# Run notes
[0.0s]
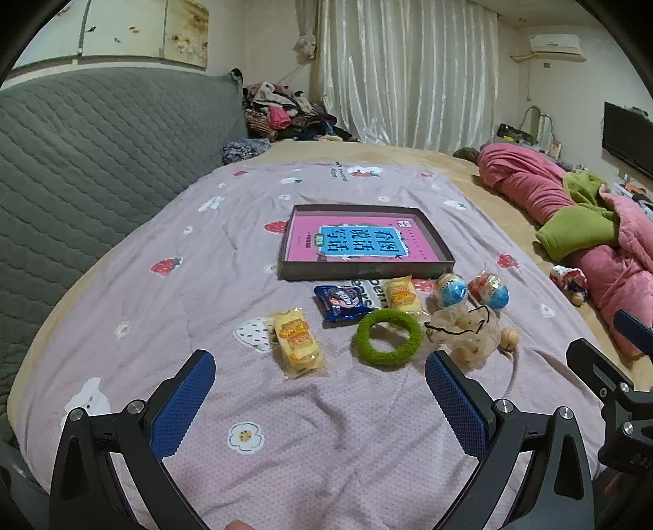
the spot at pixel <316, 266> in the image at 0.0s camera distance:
404mm.
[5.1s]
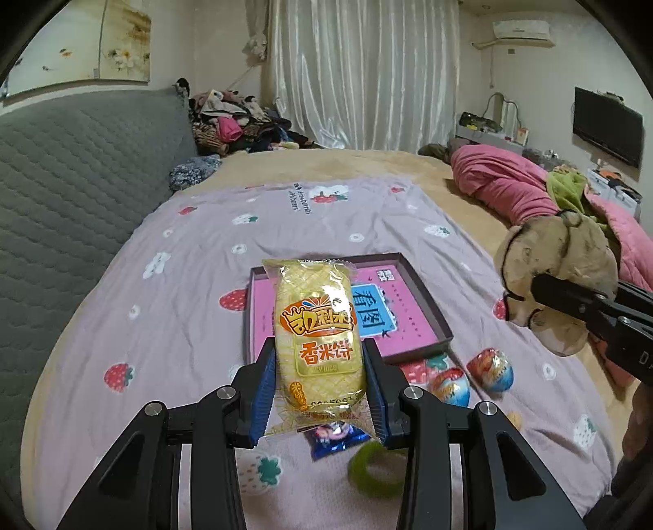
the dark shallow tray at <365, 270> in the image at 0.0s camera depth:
409mm.
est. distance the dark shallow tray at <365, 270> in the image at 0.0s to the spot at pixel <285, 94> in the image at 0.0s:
2033mm.
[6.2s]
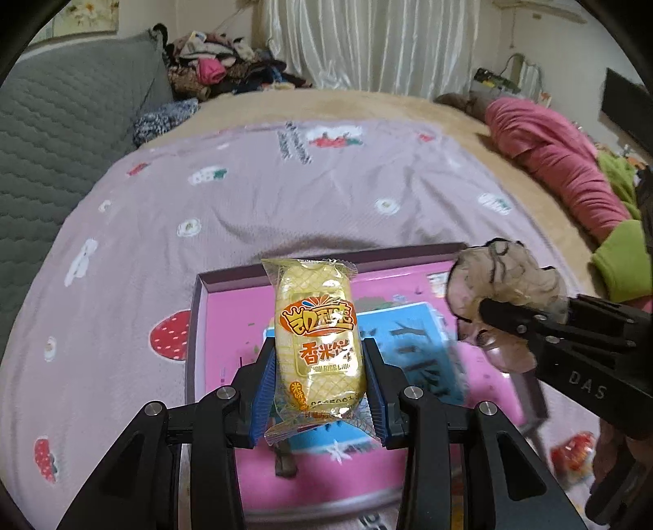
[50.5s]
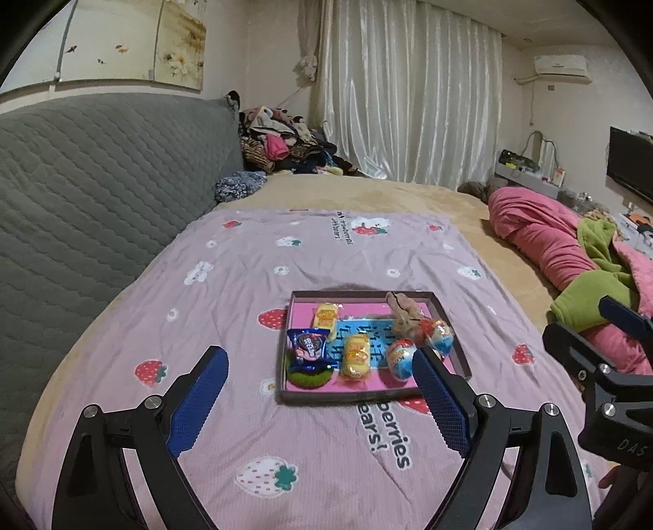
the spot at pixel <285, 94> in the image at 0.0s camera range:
1687mm.
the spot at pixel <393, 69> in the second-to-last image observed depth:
1705mm.
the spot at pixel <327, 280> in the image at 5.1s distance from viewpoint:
127mm.
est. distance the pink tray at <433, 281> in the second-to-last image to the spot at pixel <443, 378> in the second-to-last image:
110mm.
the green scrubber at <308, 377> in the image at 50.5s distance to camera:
358mm.
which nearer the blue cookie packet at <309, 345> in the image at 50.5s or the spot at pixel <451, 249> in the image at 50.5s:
The blue cookie packet at <309, 345> in the image at 50.5s.
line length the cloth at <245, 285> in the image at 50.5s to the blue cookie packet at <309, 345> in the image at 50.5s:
247mm.
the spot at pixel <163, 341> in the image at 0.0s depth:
285mm.
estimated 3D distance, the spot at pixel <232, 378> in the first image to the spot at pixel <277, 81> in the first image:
2870mm.
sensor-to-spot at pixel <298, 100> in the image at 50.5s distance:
2117mm.
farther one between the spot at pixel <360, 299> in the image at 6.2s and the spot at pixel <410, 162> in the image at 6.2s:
The spot at pixel <410, 162> in the image at 6.2s.
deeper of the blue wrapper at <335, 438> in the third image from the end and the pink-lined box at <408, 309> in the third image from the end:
The pink-lined box.
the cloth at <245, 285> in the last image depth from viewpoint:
552mm.
